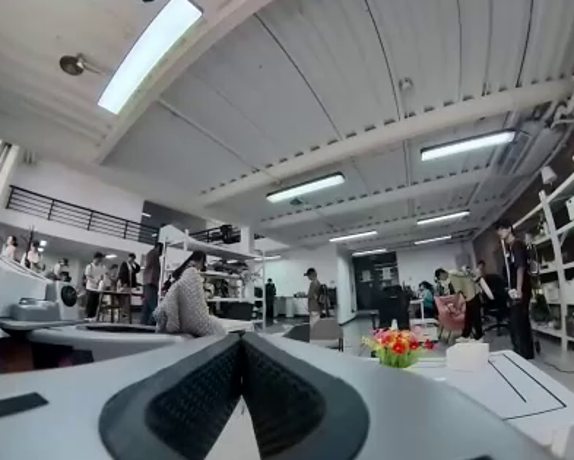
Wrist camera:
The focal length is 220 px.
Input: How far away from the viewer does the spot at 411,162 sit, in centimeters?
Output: ~337.6cm.
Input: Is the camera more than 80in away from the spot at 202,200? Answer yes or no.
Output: Yes.
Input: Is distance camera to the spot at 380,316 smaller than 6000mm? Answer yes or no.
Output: Yes.
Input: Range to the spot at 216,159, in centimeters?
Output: ~298.2cm.
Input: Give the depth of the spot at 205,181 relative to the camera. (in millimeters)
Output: ~3535mm.
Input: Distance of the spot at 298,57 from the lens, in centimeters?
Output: ~161.8cm.
